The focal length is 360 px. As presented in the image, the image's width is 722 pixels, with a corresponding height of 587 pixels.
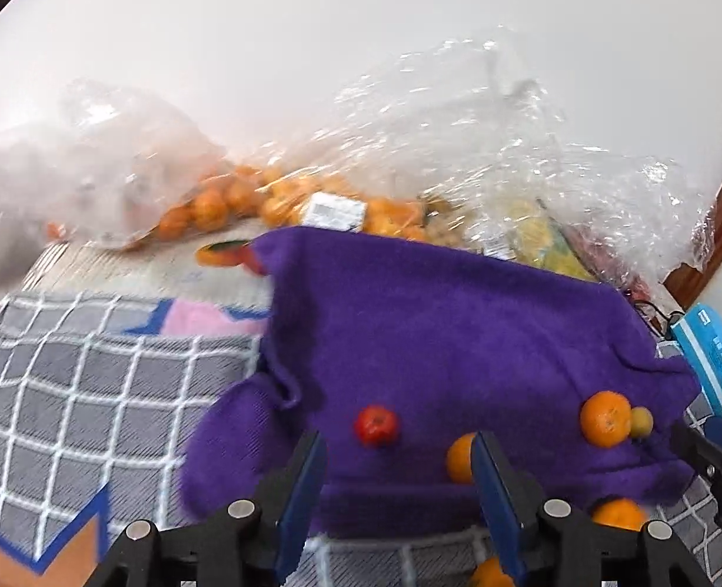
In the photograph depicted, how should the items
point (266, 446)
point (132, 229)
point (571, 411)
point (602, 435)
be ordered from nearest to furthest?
point (266, 446)
point (602, 435)
point (571, 411)
point (132, 229)

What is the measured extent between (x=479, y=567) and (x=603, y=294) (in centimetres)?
29.7

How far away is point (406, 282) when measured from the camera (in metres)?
0.295

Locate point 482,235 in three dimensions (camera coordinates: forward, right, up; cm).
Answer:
(33.3, 11.6, 5.9)

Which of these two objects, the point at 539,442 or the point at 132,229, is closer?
the point at 539,442

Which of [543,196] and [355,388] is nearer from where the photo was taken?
[355,388]

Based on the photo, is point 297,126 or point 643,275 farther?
point 643,275

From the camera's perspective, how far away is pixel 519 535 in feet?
0.195

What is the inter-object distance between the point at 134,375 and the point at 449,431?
20.5 centimetres

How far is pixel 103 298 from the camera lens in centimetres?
23.3

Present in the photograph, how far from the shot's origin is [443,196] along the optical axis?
0.358m

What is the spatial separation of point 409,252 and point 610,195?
0.219 metres

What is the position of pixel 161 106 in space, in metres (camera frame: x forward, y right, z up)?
(0.226, -0.158, 0.151)

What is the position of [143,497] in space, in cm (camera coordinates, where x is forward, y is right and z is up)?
(14.0, -11.7, -9.8)

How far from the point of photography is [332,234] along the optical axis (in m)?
0.286

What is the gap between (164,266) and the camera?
0.279 meters

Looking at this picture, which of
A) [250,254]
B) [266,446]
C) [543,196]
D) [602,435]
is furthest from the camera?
[543,196]

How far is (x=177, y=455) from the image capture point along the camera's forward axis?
16.2cm

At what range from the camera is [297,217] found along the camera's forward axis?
33.3cm

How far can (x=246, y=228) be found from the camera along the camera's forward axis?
13.57 inches

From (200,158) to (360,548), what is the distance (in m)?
0.306

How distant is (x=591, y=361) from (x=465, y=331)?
130mm

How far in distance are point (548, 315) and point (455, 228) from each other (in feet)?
0.403
